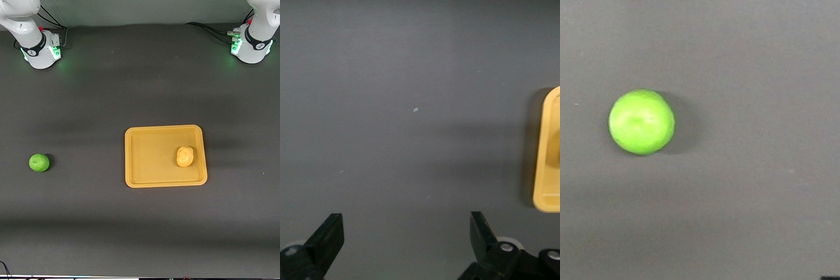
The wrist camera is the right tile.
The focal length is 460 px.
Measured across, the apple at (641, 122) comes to 7.9 cm.
